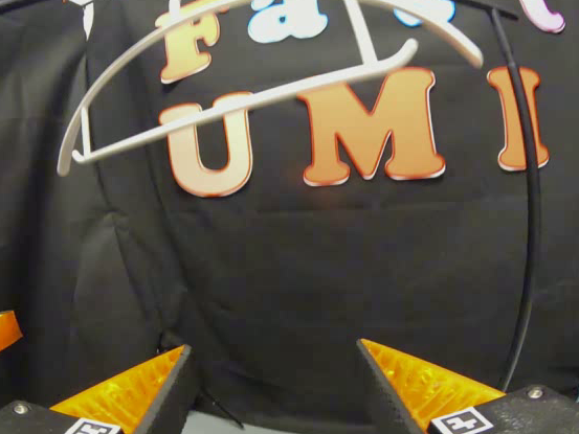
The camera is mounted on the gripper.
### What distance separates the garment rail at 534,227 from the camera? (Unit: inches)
Approximately 14.0in.

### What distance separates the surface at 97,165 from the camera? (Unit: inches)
Approximately 40.3in.

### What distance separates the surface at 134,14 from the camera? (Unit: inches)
Approximately 35.9in.

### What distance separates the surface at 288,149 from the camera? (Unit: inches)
Approximately 35.5in.

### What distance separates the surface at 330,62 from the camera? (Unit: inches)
Approximately 32.7in.

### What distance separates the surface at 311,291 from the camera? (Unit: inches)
Approximately 37.1in.

